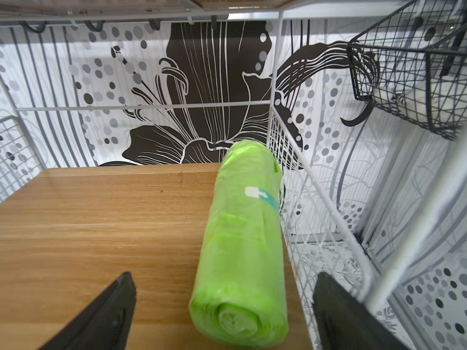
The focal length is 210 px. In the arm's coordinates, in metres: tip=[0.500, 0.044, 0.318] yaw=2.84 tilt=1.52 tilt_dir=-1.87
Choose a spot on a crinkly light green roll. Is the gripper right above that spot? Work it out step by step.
Crinkly light green roll: at (238, 246)
Going straight down, the gripper lands at: (225, 283)
Gap right in the picture ≈ 0.007 m
Gap up in the picture ≈ 0.016 m
Picture right, in the arm's axes = (cos(yaw), sin(yaw)) = (cos(2.84), sin(2.84)) = (-0.955, 0.297)
Picture up, in the arm's axes = (-sin(yaw), cos(yaw)) = (-0.297, -0.955)
Move = gap right × picture right + gap up × picture up = 0.007 × (-0.955, 0.297) + 0.016 × (-0.297, -0.955) = (-0.011, -0.013) m
New position = tip + move = (0.500, 0.044) + (-0.011, -0.013) = (0.489, 0.031) m
Length of the move = √((-0.011)² + (-0.013)²) = 0.017 m
Lined up (within 0.02 m)? 0.017 < 0.02, so yes
